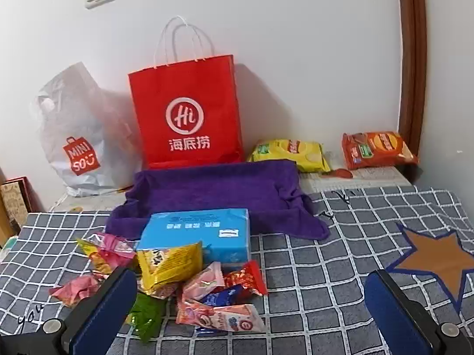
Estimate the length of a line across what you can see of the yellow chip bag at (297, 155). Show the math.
Real size: about 16.8 cm
Edges: (253, 151), (324, 159)
Apparent size = sqrt((324 - 253)^2 + (159 - 151)^2) = 71 px
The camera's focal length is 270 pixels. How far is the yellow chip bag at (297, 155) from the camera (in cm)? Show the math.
Distance from the camera = focal length * real size / apparent size = 270 * 16.8 / 71 = 63.9 cm
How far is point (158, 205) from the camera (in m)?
0.529
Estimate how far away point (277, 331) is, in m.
0.277
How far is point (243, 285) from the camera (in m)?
0.316
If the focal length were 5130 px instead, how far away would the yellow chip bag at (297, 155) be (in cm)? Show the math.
Distance from the camera = focal length * real size / apparent size = 5130 * 16.8 / 71 = 1213.9 cm
